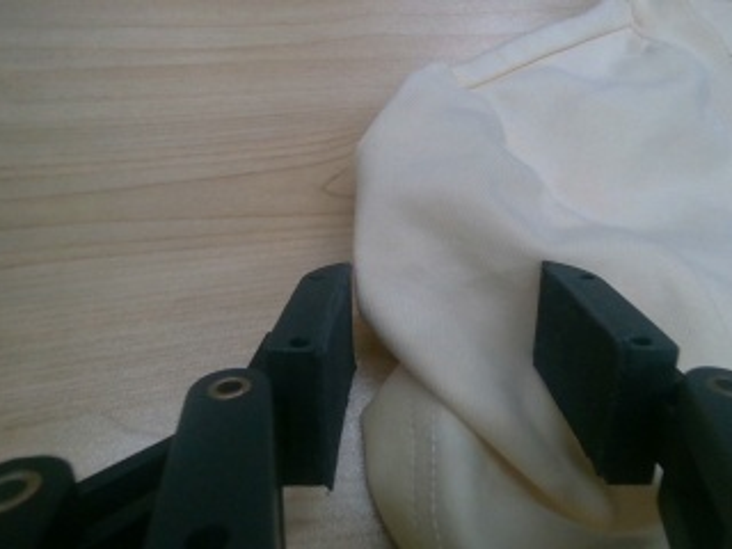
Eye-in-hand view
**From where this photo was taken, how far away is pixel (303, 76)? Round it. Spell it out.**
Six inches

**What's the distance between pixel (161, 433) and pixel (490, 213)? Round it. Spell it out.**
Three inches

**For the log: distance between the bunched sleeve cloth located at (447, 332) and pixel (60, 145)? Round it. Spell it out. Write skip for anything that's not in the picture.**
Four inches

